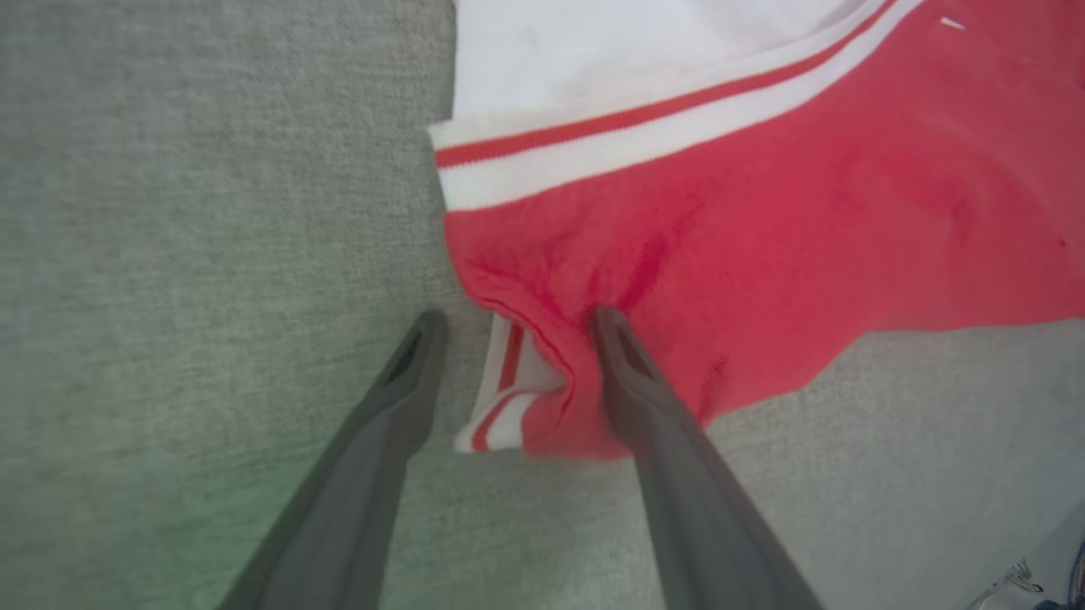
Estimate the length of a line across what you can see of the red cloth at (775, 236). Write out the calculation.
Actual span ≈ 9.8 cm
Opposite edges: (725, 67), (816, 374)
Span in pixels = √((816 - 725)² + (374 - 67)²) = 320 px
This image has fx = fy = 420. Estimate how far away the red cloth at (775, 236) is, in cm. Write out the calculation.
Depth = focal length · actual span / span in pixels = 420 · 9.8 / 320 = 12.9 cm
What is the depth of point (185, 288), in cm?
8.2
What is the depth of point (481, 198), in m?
0.10
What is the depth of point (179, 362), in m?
0.08
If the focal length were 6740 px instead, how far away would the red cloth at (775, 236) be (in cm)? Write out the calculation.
Depth = focal length · actual span / span in pixels = 6740 · 9.8 / 320 = 206.4 cm
